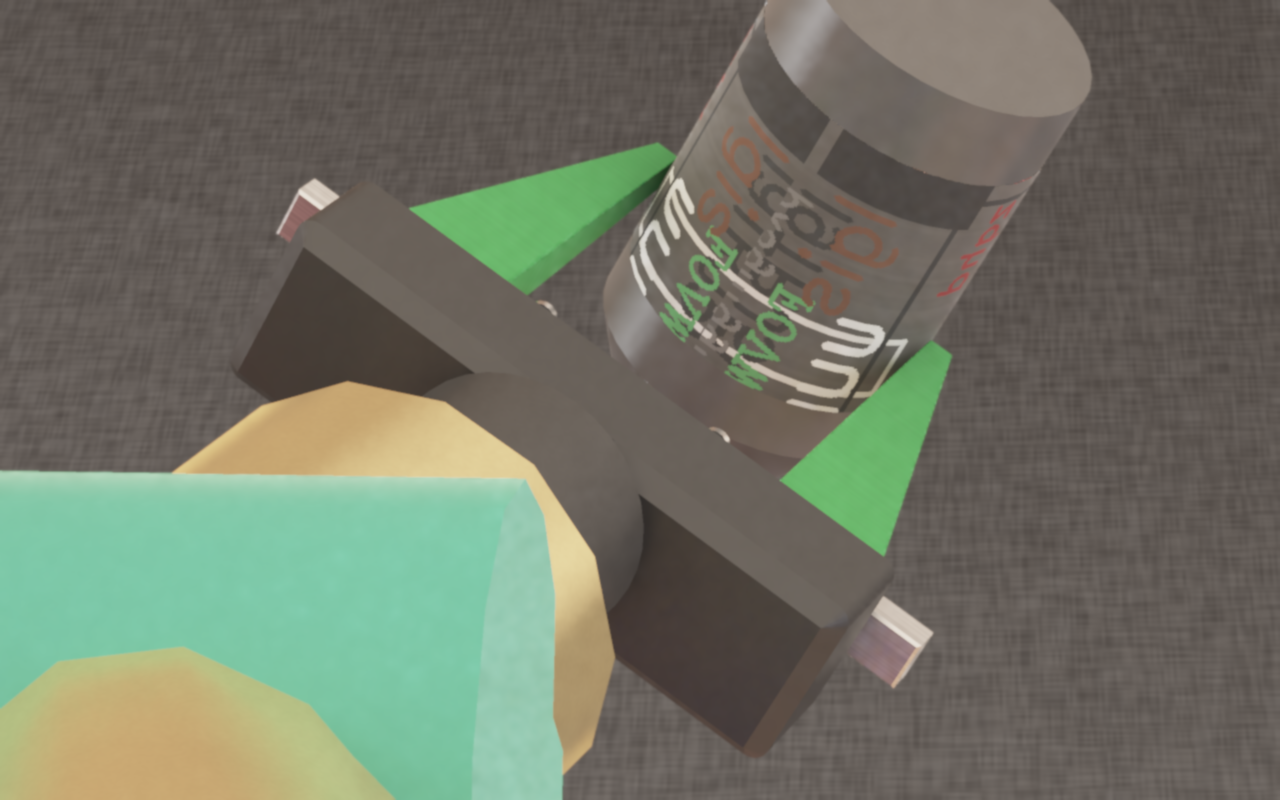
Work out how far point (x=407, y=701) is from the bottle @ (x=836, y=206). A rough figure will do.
21 centimeters
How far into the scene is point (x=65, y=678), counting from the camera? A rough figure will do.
57 centimeters
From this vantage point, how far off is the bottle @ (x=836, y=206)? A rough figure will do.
76 centimeters
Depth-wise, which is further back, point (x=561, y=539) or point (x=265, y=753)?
Point (x=561, y=539)
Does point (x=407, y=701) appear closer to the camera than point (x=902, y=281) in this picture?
Yep
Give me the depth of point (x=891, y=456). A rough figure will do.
76 centimeters
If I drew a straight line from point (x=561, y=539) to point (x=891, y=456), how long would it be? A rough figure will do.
12 centimeters
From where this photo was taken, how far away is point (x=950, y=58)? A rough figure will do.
76 centimeters
